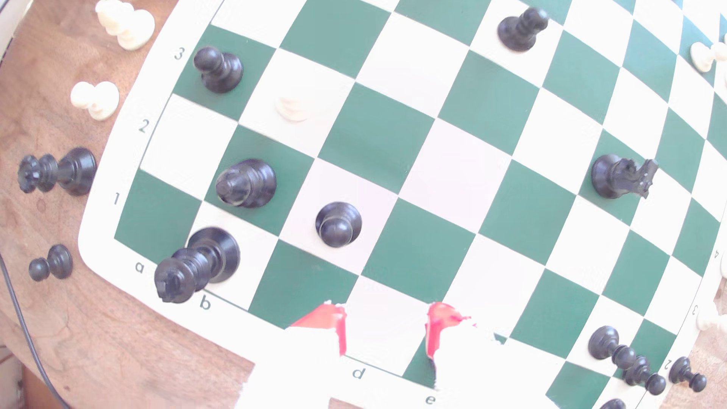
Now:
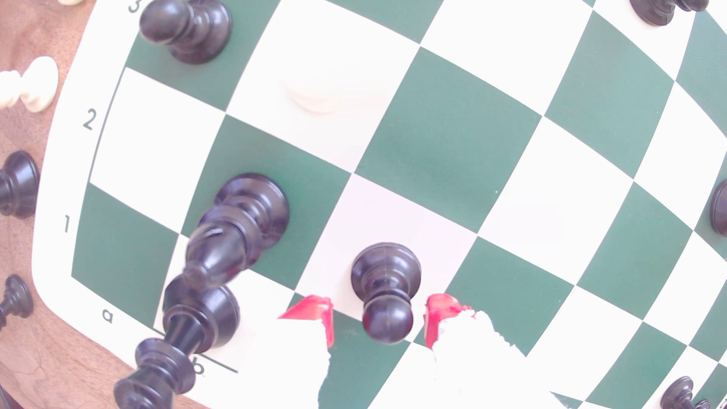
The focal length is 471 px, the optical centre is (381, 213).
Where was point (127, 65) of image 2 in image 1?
[173, 92]
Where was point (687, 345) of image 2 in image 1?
[600, 295]
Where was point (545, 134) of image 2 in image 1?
[439, 129]
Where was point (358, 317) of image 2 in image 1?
[321, 256]
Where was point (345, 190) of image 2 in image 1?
[311, 169]
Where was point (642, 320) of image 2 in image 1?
[544, 266]
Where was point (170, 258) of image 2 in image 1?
[194, 219]
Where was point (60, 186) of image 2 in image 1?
[115, 172]
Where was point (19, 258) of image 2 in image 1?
[67, 230]
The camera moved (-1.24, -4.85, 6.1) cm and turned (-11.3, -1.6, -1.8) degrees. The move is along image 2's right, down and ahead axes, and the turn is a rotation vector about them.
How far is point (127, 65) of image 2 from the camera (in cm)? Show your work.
In image 1: (173, 92)
Lens distortion: too large to triangulate
Estimated depth ≈ 10.4 cm
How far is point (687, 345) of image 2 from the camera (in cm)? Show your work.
In image 1: (600, 295)
Lens distortion: too large to triangulate
Estimated depth ≈ 13.7 cm
